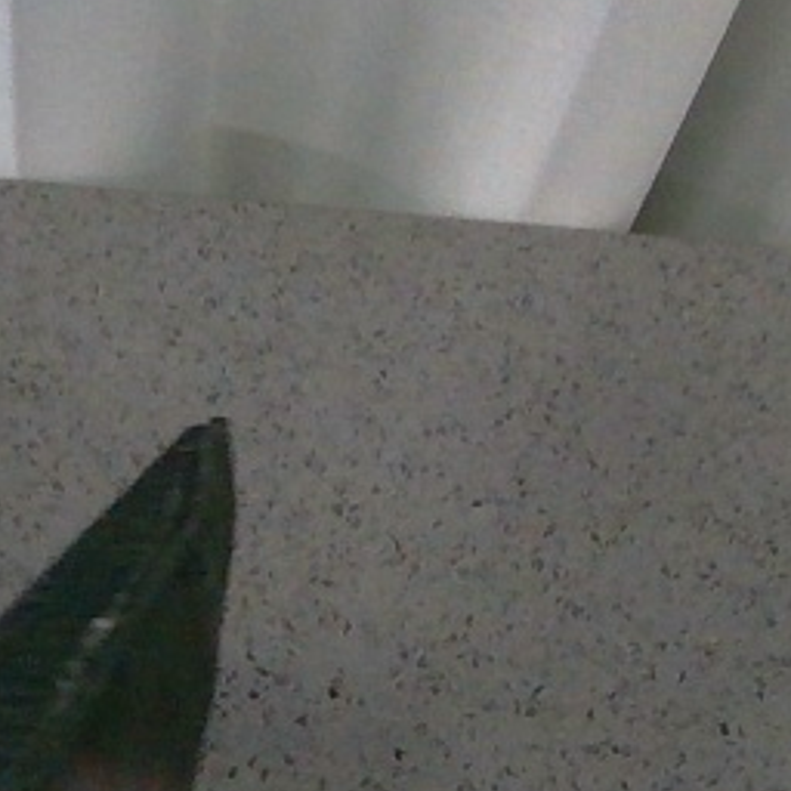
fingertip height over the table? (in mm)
165
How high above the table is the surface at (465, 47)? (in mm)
53
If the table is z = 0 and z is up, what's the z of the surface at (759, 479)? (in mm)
0
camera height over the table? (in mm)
243
